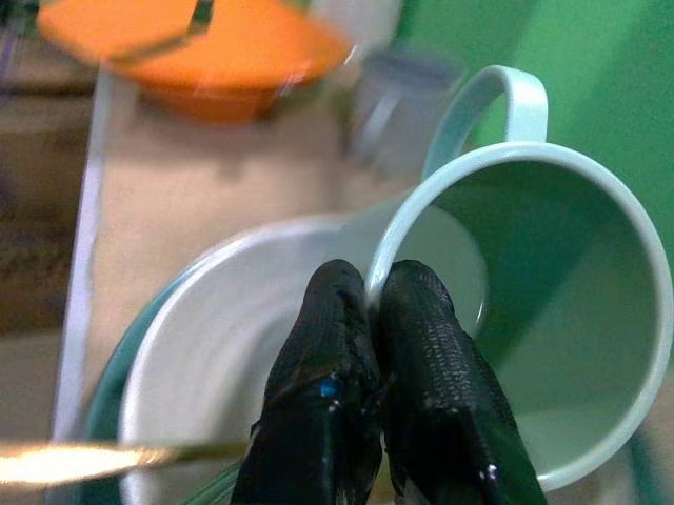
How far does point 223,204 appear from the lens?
0.906 ft

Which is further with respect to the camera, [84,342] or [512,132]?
[84,342]

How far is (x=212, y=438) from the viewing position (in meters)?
0.144

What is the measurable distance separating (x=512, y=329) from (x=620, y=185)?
0.063 metres

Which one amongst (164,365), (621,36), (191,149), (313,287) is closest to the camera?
(313,287)

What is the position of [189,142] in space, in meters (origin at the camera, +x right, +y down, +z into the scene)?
(-0.111, -0.080, 0.319)

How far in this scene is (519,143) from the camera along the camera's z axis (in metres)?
0.094

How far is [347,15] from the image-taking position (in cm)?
42.1

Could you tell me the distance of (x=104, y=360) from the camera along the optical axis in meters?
0.191

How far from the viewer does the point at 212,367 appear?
0.517 feet

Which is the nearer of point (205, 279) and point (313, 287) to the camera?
point (313, 287)

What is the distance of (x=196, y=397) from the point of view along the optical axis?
0.148 meters

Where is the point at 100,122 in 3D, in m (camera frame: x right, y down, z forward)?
(-0.180, -0.096, 0.322)

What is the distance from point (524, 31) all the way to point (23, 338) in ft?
3.208

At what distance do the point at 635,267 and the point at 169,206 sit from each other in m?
0.244

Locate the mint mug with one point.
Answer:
(548,317)

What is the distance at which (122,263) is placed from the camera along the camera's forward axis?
0.757 ft
